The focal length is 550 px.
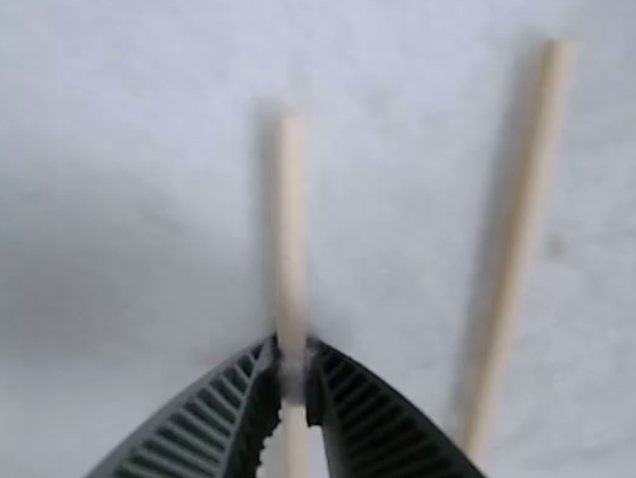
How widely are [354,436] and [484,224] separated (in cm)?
5.6

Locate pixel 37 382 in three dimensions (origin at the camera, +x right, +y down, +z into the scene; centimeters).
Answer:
(-7.1, 3.6, 14.0)

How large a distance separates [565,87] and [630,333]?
6.6cm

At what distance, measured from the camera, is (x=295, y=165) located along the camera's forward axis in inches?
4.67

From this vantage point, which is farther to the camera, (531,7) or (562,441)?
(562,441)

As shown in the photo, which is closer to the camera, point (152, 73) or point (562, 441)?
point (152, 73)

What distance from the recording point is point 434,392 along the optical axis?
0.147 metres

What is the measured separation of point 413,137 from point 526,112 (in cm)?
2.4

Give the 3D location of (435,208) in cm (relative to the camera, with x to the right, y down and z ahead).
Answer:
(2.6, -0.7, 12.5)

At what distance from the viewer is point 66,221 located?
12.1 centimetres

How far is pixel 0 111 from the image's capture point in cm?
11.3

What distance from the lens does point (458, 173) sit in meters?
0.122

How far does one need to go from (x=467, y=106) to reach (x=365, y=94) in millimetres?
21

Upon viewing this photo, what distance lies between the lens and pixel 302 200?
0.404 feet

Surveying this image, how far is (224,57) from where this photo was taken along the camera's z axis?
0.364 ft

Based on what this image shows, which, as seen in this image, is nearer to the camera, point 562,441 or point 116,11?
point 116,11

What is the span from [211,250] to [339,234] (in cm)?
2.9

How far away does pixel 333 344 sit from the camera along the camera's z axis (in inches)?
5.50

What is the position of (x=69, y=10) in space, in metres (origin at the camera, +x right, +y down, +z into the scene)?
(-0.047, -0.043, 0.106)

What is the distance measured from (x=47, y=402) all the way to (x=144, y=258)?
0.052 m

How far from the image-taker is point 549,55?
0.112 meters
